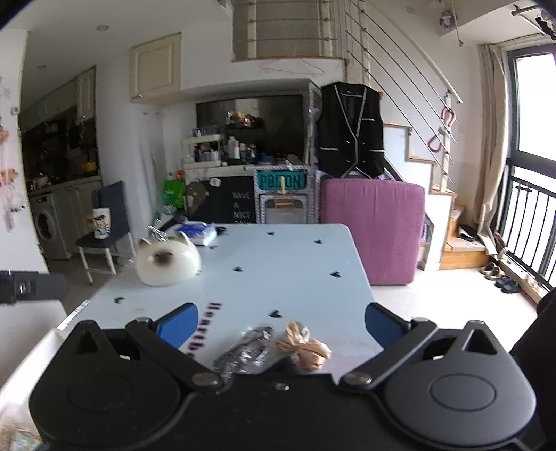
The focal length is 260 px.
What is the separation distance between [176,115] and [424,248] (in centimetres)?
255.7

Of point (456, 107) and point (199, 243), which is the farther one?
point (456, 107)

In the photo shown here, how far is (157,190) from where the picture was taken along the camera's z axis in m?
2.201

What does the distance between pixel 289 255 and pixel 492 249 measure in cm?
227.1

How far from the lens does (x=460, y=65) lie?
1.633 metres

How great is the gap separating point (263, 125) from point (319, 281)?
184.2 centimetres

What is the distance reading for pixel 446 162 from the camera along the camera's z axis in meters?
1.667

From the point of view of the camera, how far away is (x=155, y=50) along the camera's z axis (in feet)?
4.606

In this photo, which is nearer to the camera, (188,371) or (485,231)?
(188,371)

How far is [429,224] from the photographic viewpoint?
6.073 ft

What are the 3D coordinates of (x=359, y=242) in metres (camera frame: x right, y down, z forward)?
(0.525, 0.013, 1.732)

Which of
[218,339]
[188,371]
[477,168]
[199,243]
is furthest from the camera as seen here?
[477,168]

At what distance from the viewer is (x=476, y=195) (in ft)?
6.853

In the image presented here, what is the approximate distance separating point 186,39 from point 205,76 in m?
0.382

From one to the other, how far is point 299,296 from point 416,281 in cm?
169.5

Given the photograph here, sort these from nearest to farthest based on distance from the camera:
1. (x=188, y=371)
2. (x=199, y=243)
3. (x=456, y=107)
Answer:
(x=188, y=371), (x=199, y=243), (x=456, y=107)

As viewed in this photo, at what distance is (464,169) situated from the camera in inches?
80.54

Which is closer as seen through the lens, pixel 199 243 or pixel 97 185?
pixel 199 243

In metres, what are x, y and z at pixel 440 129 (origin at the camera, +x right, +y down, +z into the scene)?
(1.161, -0.828, 1.528)

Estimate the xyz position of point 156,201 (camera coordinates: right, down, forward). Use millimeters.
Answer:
(-1183, -367, 2201)

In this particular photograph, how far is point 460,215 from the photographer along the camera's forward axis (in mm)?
2207

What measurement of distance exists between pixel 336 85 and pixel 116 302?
1.700 m

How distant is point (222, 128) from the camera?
200.4 cm
